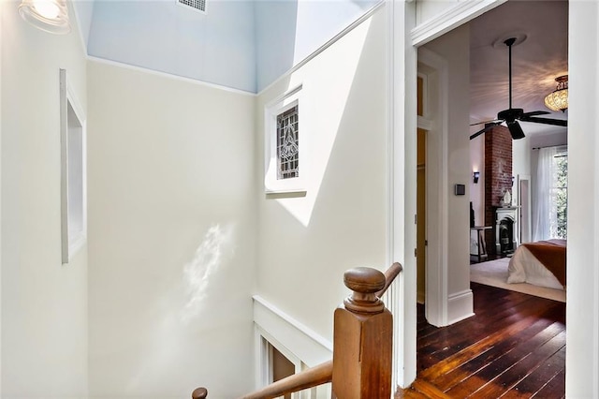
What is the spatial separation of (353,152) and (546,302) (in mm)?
2947

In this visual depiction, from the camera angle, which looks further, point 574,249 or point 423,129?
point 423,129

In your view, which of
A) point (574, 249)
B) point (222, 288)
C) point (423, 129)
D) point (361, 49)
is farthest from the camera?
point (222, 288)

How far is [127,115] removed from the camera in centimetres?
299

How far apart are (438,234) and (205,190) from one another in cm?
255

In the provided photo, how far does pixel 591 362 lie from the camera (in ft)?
3.40

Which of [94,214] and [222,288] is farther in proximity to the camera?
[222,288]

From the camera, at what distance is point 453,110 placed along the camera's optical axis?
110 inches

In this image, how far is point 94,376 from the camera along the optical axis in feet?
9.46

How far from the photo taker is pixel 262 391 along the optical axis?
1.11m

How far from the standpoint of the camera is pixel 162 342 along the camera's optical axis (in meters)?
3.22

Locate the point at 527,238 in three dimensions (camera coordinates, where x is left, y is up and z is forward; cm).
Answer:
(-567, -97, 727)

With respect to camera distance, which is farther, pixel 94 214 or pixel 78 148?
pixel 94 214

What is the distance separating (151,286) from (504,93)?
19.8ft

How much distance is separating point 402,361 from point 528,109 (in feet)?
20.8

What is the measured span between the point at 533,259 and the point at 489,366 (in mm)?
2793

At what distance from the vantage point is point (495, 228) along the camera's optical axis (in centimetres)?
653

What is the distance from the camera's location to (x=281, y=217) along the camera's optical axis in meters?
3.24

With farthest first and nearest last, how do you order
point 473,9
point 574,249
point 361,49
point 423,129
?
point 423,129, point 361,49, point 473,9, point 574,249

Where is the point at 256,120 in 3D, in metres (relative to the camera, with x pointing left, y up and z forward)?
(0.55, 1.02, 3.77)

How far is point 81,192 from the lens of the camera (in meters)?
2.45

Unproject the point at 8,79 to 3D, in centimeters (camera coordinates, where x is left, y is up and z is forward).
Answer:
(99, 41, 99)

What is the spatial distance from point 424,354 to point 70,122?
10.5ft
